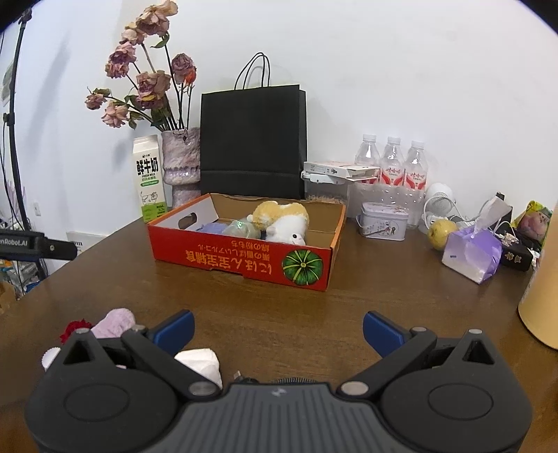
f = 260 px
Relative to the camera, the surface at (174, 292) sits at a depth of 14.2 inches.
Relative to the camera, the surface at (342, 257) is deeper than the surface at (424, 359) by 15.4 inches.
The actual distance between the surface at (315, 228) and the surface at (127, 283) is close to 15.6 inches.
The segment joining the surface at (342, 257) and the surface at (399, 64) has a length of 19.8 inches.
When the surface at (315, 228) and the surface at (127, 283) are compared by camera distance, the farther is the surface at (315, 228).
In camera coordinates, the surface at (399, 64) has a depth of 18.3 inches.
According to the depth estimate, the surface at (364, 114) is 21.7 inches from the camera.
